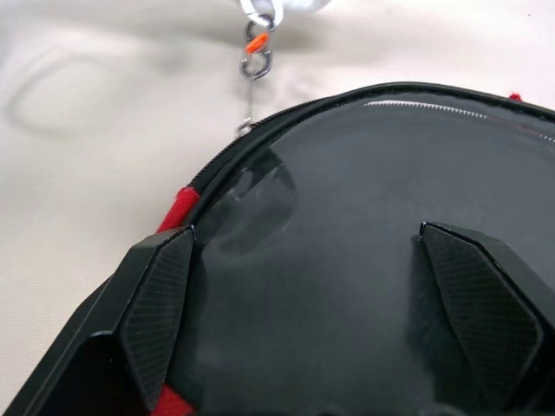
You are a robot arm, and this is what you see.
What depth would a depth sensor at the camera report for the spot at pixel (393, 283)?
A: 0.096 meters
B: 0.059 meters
A

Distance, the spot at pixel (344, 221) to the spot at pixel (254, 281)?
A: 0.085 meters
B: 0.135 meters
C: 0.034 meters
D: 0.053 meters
C

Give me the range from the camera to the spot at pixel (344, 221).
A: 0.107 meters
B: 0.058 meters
A

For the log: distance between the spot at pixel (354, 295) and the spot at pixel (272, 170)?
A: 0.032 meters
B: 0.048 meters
B

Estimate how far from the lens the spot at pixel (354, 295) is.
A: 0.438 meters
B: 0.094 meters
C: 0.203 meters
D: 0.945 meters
B

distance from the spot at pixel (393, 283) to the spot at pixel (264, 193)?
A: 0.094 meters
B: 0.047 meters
B

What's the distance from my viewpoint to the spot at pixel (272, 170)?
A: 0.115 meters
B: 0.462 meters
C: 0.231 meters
A

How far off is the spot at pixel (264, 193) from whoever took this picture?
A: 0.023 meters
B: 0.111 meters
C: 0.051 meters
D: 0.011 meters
B

